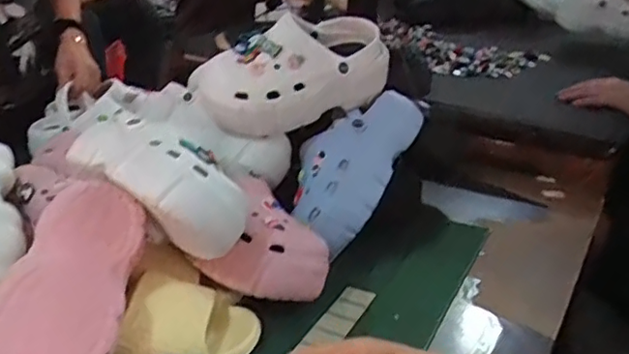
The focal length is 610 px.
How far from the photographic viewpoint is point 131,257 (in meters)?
0.622

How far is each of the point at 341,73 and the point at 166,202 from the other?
303 mm

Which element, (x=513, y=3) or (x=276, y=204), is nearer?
(x=276, y=204)

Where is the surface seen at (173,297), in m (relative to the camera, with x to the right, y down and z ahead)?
(-0.150, 0.128, 0.651)

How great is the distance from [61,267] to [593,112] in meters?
1.143

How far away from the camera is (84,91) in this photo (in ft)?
3.746

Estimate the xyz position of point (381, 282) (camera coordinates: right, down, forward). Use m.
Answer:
(0.095, 0.150, 0.866)

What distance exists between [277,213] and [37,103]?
2.291 ft

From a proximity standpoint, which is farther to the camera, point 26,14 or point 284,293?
point 26,14

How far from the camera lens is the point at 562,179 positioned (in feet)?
3.980

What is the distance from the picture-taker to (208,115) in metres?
0.806

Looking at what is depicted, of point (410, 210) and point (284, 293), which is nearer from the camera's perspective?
point (284, 293)

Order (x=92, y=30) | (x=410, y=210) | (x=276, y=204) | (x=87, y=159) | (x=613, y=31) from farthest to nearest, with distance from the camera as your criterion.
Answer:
(x=92, y=30) → (x=613, y=31) → (x=410, y=210) → (x=276, y=204) → (x=87, y=159)

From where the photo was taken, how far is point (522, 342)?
0.702 m

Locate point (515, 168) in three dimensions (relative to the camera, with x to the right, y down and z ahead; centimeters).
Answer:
(40.4, -1.7, 123.1)

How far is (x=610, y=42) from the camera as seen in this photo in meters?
1.695

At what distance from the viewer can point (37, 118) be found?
118.5 centimetres

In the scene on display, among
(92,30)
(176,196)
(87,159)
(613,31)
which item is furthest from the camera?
(92,30)

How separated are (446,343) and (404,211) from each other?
0.974 feet

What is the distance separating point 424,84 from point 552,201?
0.342 meters

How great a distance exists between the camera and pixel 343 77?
2.614ft

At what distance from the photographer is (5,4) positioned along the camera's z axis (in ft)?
3.464

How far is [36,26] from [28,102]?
0.473 feet
